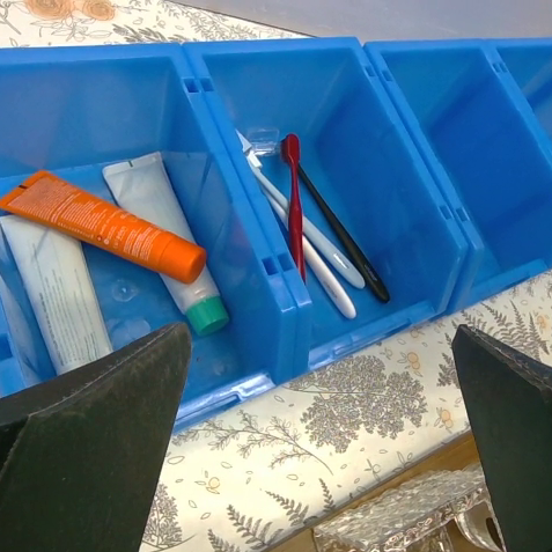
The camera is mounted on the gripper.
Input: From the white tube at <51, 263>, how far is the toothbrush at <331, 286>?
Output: 21.4 centimeters
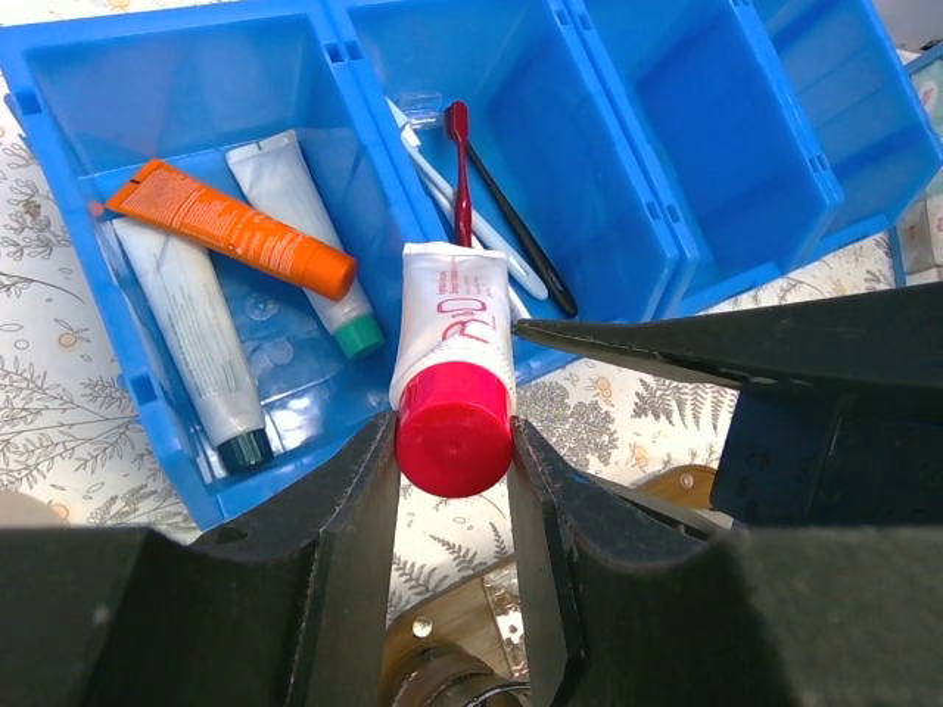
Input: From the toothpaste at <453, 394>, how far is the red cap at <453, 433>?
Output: 0.9 centimeters
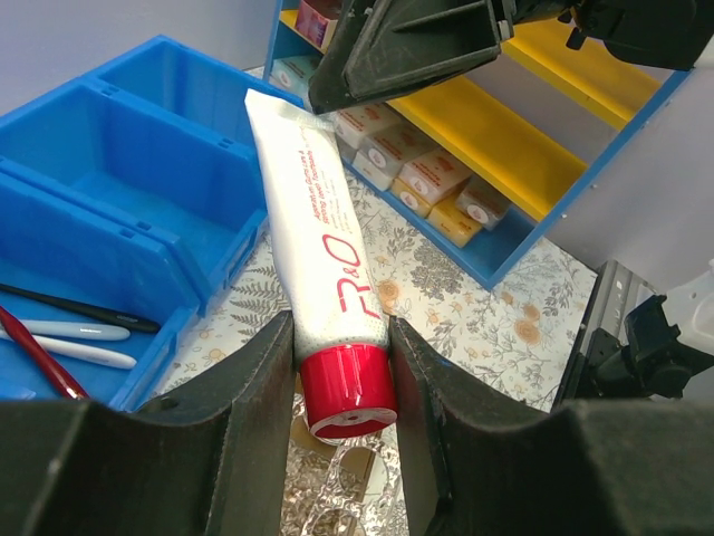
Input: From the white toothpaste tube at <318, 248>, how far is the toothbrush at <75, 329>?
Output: 34.4 centimeters
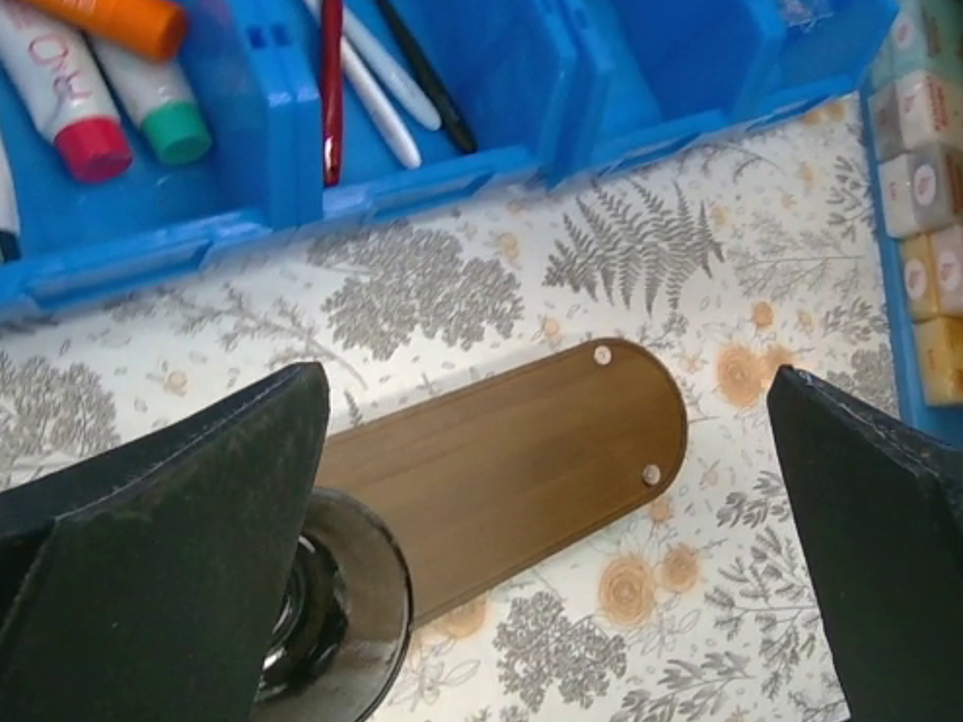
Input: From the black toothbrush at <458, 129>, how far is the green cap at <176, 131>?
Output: 16.2 centimeters
